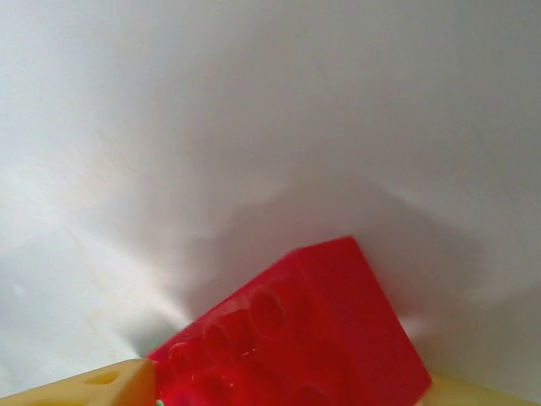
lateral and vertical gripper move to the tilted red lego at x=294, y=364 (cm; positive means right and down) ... (+0, -2)
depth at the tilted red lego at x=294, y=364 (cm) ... 7
